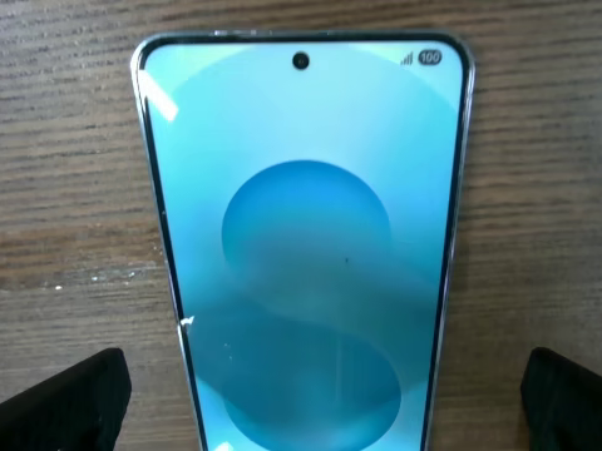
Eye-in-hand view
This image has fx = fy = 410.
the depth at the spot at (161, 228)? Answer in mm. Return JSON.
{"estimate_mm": 109}
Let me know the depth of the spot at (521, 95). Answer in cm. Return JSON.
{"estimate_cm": 9.2}
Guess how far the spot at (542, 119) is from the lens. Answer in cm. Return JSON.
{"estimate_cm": 9.4}
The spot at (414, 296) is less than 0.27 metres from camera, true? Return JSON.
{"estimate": true}
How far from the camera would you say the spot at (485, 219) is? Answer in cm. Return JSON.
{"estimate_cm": 10.4}
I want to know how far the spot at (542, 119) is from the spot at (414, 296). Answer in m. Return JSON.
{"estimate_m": 0.055}
